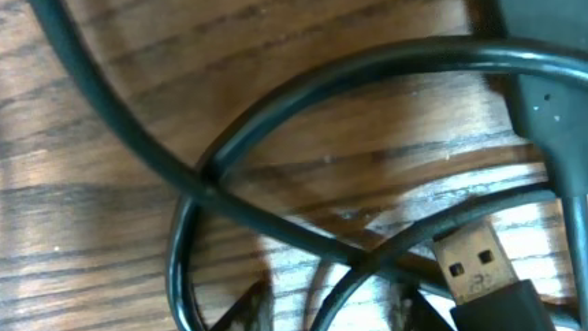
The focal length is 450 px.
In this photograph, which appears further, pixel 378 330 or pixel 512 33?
pixel 378 330

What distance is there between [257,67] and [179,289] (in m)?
0.050

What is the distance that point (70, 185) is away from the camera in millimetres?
87

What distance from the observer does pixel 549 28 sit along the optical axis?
0.061 meters

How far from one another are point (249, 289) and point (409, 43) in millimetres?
55

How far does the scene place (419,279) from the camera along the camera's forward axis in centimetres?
9.0

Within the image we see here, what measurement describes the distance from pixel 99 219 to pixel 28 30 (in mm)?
36

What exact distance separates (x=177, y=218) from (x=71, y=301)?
35 mm

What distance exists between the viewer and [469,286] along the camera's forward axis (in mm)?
78

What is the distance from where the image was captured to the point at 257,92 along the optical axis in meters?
0.076

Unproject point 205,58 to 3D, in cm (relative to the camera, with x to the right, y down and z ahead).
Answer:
(-1.4, -1.8, 7.4)

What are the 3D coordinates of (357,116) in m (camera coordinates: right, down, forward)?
(0.011, -0.008, 0.076)

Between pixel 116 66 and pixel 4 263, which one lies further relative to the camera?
pixel 4 263

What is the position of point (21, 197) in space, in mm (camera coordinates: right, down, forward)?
(-52, 6, 90)

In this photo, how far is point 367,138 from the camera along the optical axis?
0.256 ft

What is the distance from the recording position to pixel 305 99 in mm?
73

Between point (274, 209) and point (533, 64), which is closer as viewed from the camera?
point (533, 64)

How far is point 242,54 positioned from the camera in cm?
7.3

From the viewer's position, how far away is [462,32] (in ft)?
0.224

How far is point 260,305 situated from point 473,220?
0.044 metres

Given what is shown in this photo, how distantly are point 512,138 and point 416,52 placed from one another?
26mm
